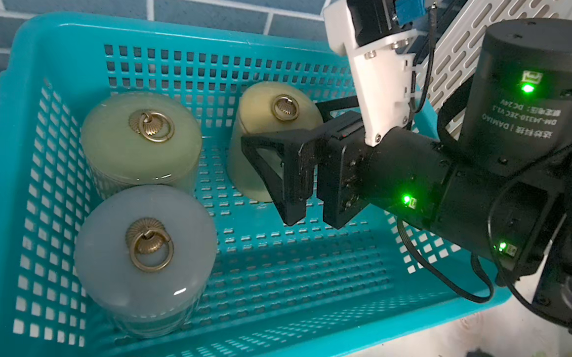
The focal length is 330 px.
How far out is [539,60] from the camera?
121mm

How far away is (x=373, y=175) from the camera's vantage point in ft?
0.69

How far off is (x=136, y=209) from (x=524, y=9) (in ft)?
1.26

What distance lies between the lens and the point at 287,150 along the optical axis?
212 millimetres

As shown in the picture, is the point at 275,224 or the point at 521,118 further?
the point at 275,224

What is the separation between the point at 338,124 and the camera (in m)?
0.22

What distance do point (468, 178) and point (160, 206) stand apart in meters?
0.18

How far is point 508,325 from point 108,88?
0.47 m

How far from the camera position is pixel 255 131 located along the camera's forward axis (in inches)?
10.87

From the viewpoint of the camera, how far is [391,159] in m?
0.20

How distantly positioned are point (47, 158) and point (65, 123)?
4.9 cm

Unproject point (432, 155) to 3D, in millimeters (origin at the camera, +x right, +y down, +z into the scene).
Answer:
(84, -12, 185)

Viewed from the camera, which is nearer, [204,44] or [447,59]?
[204,44]

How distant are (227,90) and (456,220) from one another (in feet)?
0.80

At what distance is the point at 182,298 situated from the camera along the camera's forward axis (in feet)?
0.67

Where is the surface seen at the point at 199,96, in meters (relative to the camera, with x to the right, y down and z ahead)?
(-0.085, -0.076, 0.332)

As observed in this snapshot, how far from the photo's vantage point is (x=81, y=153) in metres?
0.28

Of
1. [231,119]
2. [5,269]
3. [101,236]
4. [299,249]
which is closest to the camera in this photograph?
[5,269]

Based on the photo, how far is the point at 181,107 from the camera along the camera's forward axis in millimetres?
263

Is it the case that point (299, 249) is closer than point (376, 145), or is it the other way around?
point (376, 145)

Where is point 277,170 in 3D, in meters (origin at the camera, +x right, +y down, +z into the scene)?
(-0.006, -0.005, 0.251)

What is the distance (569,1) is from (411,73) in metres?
0.19

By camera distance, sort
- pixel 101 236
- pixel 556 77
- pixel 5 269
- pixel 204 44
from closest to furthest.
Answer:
pixel 556 77
pixel 5 269
pixel 101 236
pixel 204 44
